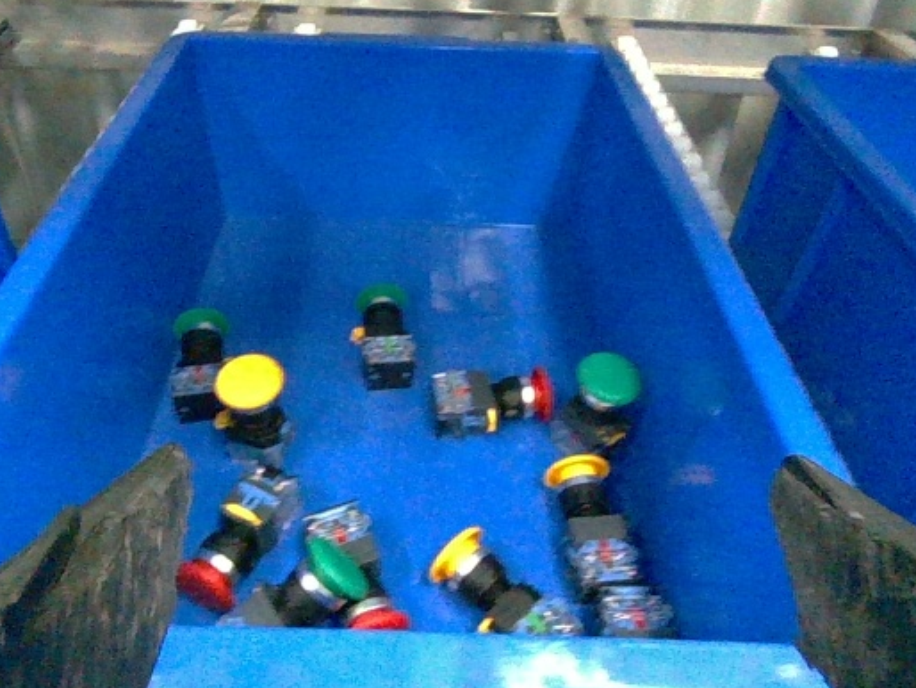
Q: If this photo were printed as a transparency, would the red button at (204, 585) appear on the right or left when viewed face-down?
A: right
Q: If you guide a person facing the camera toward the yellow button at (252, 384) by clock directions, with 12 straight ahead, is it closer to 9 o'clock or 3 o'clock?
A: 3 o'clock
